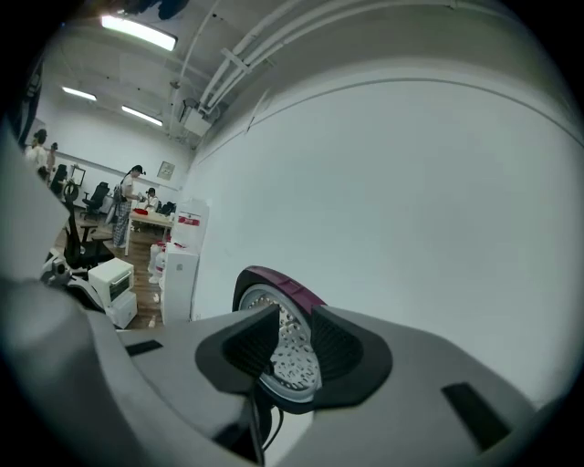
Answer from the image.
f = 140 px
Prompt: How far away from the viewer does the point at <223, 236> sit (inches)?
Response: Roughly 36.1 in from the viewpoint.

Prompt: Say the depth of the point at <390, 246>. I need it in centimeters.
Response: About 32.9 cm.

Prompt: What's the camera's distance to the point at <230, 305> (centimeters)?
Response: 71.0 cm from the camera.

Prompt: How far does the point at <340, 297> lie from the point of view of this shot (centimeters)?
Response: 37.9 cm.

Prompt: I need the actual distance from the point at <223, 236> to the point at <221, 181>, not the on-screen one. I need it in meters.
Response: I get 0.642 m.

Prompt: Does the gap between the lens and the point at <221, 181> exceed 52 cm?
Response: Yes

